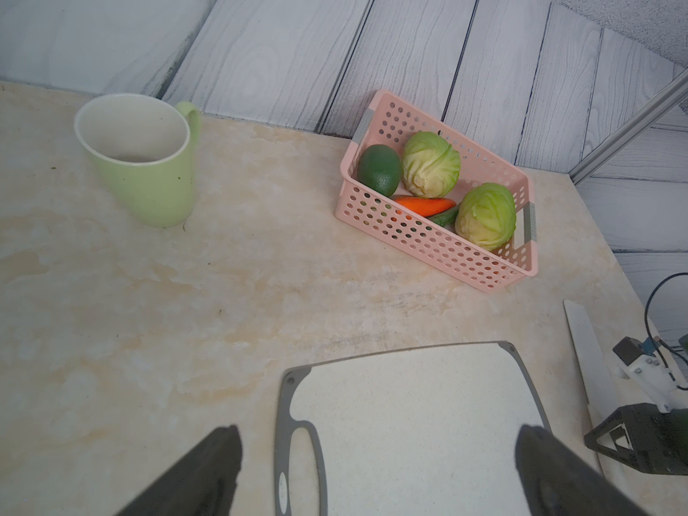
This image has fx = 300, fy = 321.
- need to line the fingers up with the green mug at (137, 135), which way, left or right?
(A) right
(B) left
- B
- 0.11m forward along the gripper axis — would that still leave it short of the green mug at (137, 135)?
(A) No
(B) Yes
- B
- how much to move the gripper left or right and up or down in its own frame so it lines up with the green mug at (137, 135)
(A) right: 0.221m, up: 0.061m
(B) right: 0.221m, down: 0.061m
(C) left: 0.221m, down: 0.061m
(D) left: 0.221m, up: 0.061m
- D
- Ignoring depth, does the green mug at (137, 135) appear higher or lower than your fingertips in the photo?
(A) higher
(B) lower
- A
